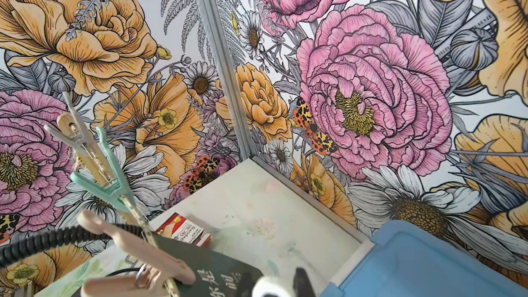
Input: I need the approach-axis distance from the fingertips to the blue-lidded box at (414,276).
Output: 0.191 m
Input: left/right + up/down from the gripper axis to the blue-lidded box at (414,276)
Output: Right: 0.205 m, then down: 0.255 m
